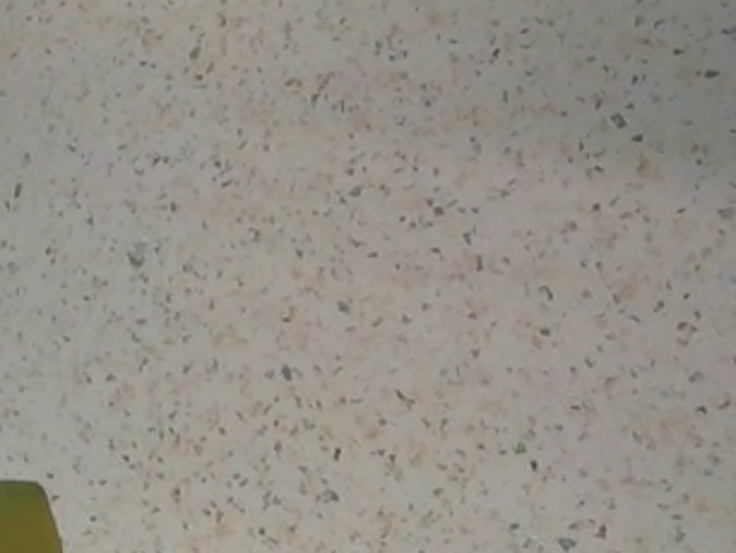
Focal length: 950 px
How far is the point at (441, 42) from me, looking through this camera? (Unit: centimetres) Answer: About 28.5 centimetres
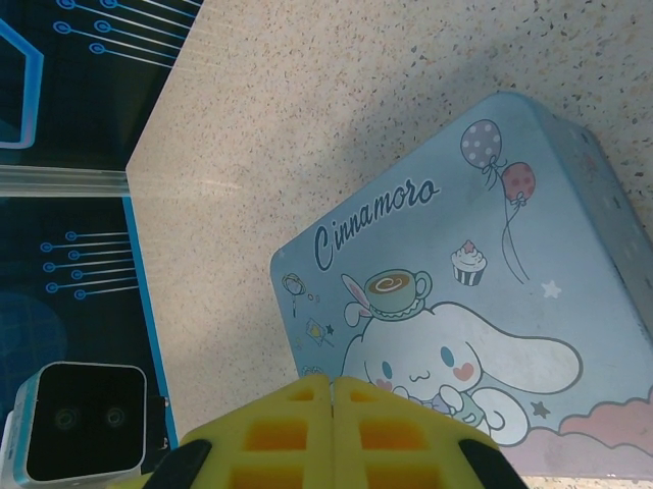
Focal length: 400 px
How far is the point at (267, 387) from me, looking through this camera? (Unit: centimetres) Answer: About 40.9 centimetres
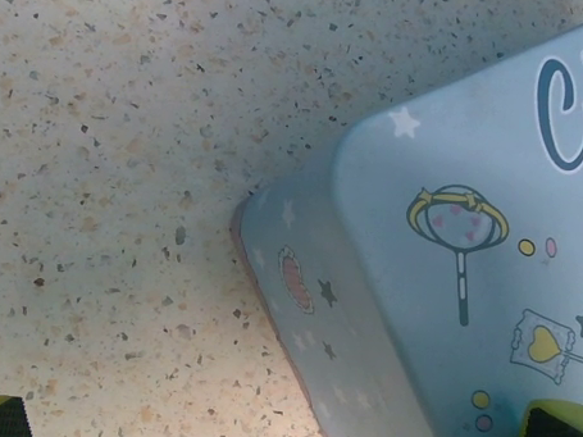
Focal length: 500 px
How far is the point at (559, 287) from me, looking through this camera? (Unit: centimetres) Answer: About 10.1 centimetres
